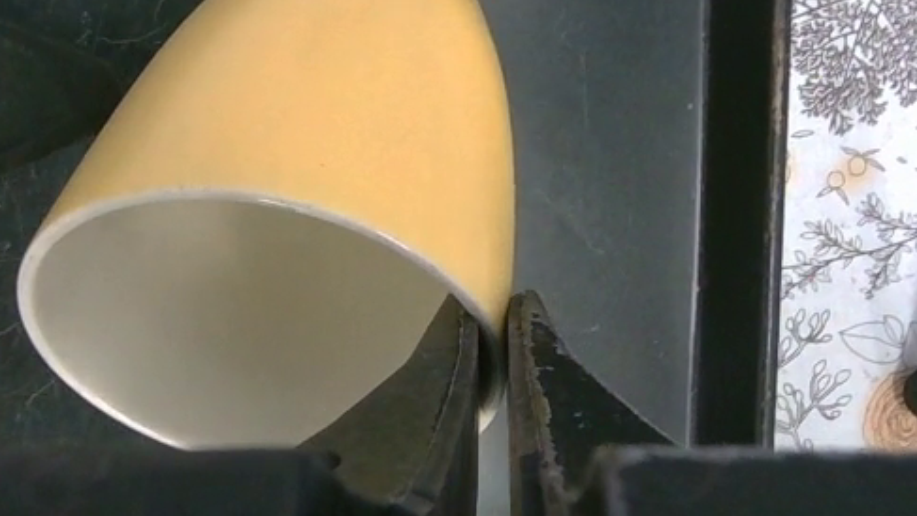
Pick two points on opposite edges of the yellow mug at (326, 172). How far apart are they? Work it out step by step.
Real span ≈ 9.1 cm
Edge pixels: (29, 330), (501, 80)
Span in the image = √((501 − 29)² + (330 − 80)²) = 534 px
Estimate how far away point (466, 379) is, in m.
0.101
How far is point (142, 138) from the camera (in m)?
0.122
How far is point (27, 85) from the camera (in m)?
0.147
